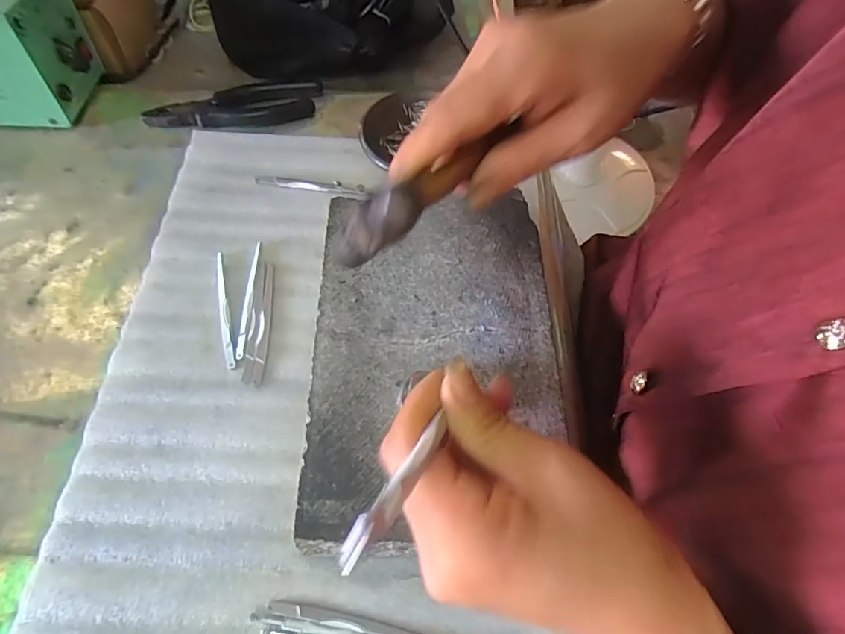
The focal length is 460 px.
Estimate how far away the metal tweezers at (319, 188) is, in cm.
41.5
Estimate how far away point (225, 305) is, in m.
0.35
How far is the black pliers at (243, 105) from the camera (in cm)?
45.1
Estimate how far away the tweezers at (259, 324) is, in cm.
35.1
